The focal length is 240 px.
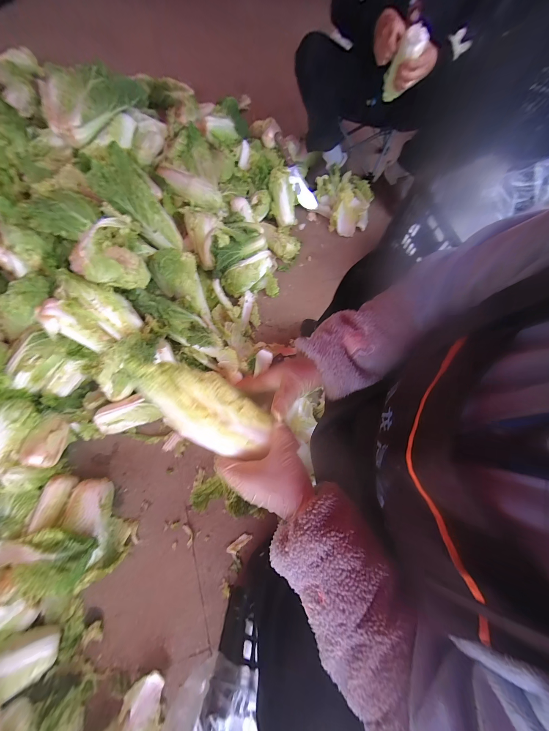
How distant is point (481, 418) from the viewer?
17.0cm

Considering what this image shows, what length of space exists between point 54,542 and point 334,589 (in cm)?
64.5

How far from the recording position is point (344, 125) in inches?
41.55

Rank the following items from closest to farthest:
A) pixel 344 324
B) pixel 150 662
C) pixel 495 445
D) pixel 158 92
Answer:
pixel 495 445 → pixel 344 324 → pixel 150 662 → pixel 158 92

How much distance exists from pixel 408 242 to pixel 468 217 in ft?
1.166

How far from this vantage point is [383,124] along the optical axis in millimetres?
990

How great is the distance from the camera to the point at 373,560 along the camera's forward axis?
8.78 inches

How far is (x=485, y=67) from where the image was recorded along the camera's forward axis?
0.830 m

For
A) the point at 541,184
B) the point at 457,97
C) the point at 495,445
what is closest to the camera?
the point at 495,445

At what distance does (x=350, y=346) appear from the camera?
0.991 feet

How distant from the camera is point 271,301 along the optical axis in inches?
35.16

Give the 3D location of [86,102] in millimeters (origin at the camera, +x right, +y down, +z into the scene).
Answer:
(-522, -730, 660)

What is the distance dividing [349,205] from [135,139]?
32.17 inches

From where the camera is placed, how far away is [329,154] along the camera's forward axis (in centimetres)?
99.3

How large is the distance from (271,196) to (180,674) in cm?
140.8

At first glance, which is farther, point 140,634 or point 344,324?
point 140,634

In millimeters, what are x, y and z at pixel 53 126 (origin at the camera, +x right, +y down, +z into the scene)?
(-653, -709, 702)

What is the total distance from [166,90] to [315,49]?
2.103 feet

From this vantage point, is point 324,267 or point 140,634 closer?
point 140,634

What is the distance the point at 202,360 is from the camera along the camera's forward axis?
0.743 m

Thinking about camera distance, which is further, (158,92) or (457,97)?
(158,92)

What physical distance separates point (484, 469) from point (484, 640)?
9.5 centimetres

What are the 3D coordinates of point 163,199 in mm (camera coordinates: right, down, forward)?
(-363, -542, 778)
